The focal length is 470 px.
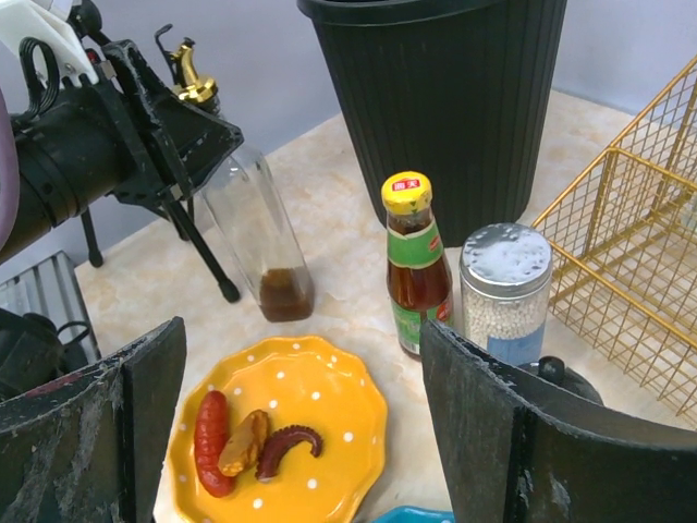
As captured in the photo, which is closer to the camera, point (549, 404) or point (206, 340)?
point (549, 404)

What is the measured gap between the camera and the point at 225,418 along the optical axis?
41.4 centimetres

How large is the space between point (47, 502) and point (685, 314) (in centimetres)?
48.9

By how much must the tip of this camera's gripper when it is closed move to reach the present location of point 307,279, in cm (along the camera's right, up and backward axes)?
(-2.9, 0.3, -34.6)

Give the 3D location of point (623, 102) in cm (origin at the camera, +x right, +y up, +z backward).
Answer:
(36.8, 21.3, -65.7)

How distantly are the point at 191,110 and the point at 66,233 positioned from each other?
485mm

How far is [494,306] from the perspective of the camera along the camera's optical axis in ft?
1.043

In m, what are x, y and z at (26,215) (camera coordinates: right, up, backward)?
(-0.169, 0.024, -0.234)

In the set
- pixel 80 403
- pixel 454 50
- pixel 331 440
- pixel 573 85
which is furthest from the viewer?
pixel 573 85

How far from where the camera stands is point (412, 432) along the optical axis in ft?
1.312

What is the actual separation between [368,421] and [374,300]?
0.456 feet

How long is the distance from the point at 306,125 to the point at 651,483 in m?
0.808

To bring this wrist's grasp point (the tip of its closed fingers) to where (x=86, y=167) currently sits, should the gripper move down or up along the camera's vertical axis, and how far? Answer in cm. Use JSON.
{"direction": "up", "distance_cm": 7.5}

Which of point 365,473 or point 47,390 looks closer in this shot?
point 47,390

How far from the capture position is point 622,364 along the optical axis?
406 mm

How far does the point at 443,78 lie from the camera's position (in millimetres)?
373

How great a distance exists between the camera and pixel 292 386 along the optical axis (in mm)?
442

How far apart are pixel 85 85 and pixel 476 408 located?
266 millimetres

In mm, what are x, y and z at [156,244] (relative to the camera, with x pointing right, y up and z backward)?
(-274, 24, -651)

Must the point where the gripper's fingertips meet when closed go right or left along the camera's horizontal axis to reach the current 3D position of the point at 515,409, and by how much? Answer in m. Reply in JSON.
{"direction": "right", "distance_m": 0.044}

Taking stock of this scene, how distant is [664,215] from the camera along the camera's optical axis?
45.7 cm

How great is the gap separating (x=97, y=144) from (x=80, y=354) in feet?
1.179

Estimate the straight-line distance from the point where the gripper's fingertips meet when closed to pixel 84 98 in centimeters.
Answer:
20.9

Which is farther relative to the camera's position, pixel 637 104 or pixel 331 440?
pixel 637 104

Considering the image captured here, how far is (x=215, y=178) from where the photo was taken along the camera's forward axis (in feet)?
1.224

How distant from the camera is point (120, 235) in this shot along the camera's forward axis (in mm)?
678

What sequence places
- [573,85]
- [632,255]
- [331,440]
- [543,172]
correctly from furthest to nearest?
[573,85] > [543,172] > [632,255] > [331,440]
